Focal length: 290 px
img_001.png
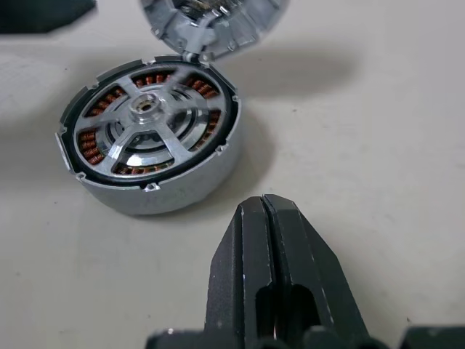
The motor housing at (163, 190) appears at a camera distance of 5.1 inches.
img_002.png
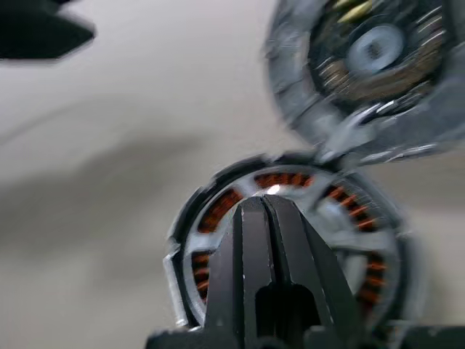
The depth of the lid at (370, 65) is 4.7 inches.
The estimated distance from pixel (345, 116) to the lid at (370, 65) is 0.9 inches.
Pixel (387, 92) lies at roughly 4.5 inches from the camera.
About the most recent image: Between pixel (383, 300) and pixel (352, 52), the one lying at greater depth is pixel (352, 52).
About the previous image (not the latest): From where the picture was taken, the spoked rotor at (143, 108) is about 5.9 inches away.
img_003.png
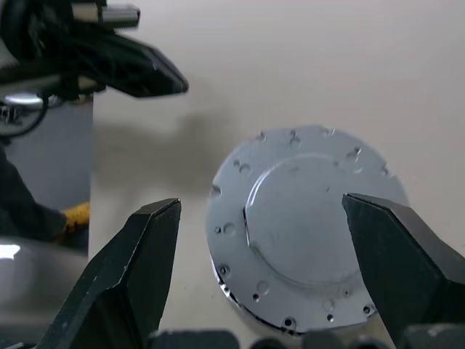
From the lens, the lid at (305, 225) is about 4.4 inches away.
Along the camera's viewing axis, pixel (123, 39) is 6.2 inches out.
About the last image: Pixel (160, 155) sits 8.8 inches from the camera.
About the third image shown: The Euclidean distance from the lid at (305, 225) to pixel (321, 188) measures 0.6 inches.
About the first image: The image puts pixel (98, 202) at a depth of 6.2 inches.
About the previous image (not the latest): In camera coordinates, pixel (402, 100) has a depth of 4.3 inches.
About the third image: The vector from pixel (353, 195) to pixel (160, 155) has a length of 6.4 inches.
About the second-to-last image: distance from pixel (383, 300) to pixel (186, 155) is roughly 5.3 inches
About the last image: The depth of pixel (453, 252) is 2.5 inches.
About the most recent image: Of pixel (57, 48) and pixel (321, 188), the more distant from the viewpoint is pixel (57, 48).
